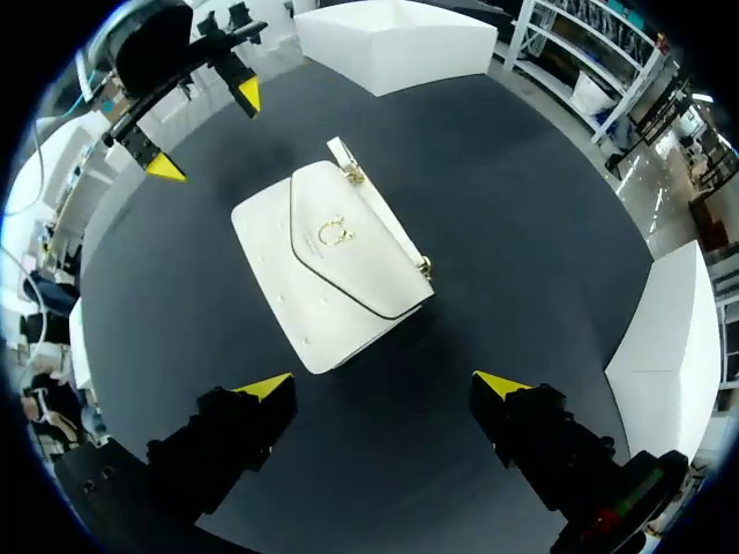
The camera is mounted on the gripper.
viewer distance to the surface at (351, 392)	9.4 in
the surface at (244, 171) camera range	12.2 in
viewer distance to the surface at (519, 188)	11.6 in
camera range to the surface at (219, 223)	11.4 in
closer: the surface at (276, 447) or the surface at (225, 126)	The surface at (276, 447)
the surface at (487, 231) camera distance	10.9 in
